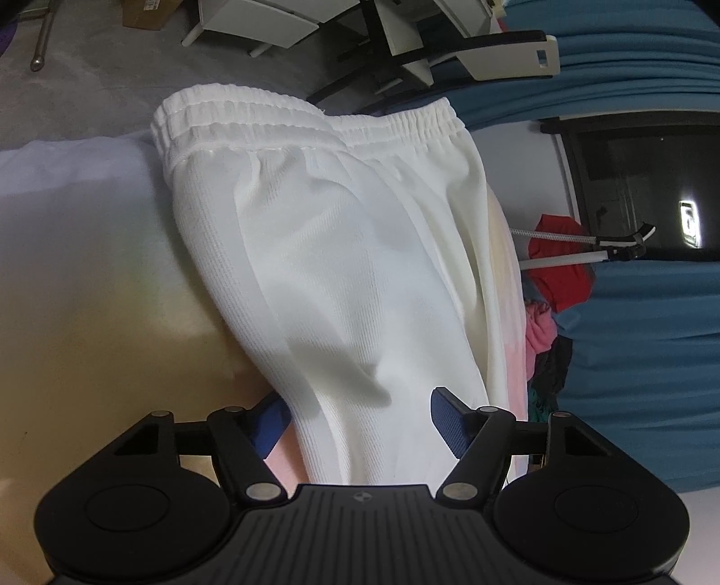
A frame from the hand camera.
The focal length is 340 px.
The pastel bed sheet at (90, 279) has a depth from the camera of 4.0 in.
The actual distance between the elastic waistband at (288, 112) and the pastel bed sheet at (90, 279) is close to 5.2 in.
Point (515, 104) sits 50.7 in from the camera.
Along the camera's viewing axis, point (123, 243) is 4.5 in out.
